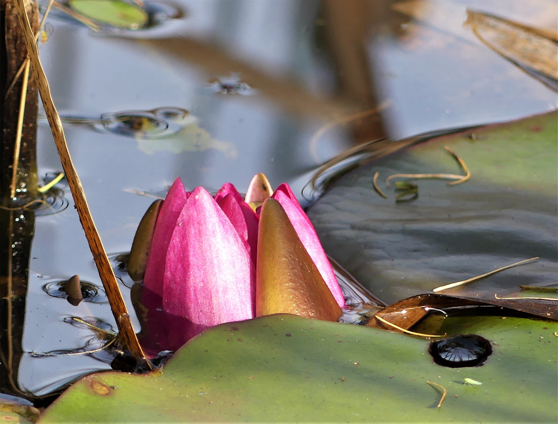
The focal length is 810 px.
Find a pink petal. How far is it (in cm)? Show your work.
Position in the image: (207, 266)
Opposite edges: (196, 188), (216, 324)
Size in the image = sqrt((216 - 196)^2 + (324 - 188)^2) = 137 px
Physical size: about 4.1 cm
Depth = focal length * physical size / size in the image = 810 * 4.1 / 137 = 24.2 cm
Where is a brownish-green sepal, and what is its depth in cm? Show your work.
Position in the image: (288, 271)
Opposite edges: (263, 203), (308, 317)
Size in the image = sqrt((308 - 263)^2 + (317 - 203)^2) = 123 px
Physical size: about 3.5 cm
Depth = focal length * physical size / size in the image = 810 * 3.5 / 123 = 23.0 cm
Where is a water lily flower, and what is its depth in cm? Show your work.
Position in the image: (238, 258)
Opposite edges: (132, 249), (331, 269)
Size in the image = sqrt((331 - 132)^2 + (269 - 249)^2) = 200 px
Physical size: about 6.0 cm
Depth = focal length * physical size / size in the image = 810 * 6.0 / 200 = 24.3 cm
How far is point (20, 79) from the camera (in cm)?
29.4
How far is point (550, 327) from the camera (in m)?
0.232
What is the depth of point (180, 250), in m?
0.242
